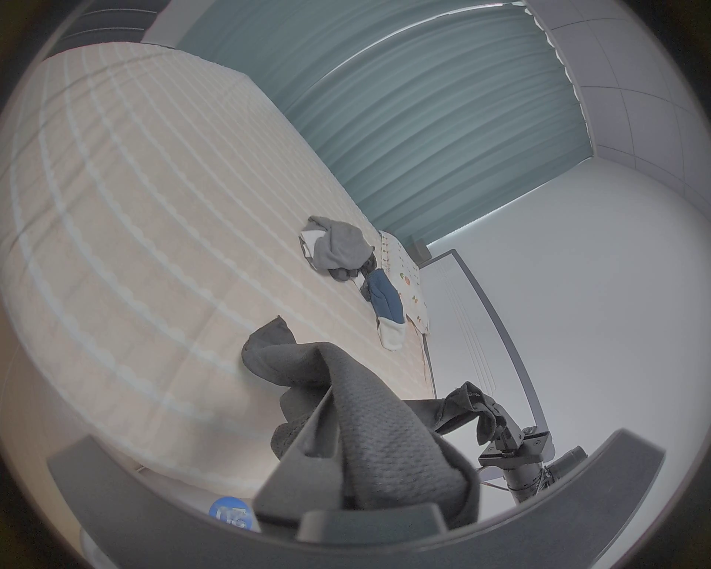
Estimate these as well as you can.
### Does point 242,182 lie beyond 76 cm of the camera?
no

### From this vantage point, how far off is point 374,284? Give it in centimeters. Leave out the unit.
70.6

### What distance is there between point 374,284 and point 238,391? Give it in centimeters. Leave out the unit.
55.9

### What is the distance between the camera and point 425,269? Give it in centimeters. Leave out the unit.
151.0

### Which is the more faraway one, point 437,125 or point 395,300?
point 437,125

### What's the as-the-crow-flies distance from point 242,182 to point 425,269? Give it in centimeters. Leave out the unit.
140.9

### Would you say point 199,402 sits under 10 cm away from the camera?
no

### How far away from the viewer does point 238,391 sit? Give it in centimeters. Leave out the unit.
22.2

